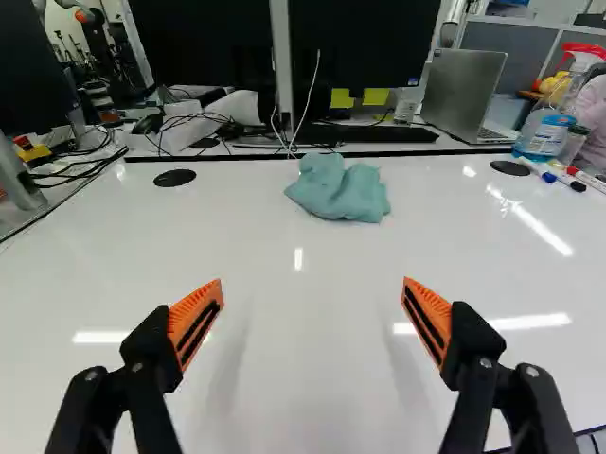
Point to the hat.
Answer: not in the image
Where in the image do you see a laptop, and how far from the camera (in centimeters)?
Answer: 465,94, 66.5 cm
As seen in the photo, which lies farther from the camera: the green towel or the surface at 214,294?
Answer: the green towel
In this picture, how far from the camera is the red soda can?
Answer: can't see any red soda can
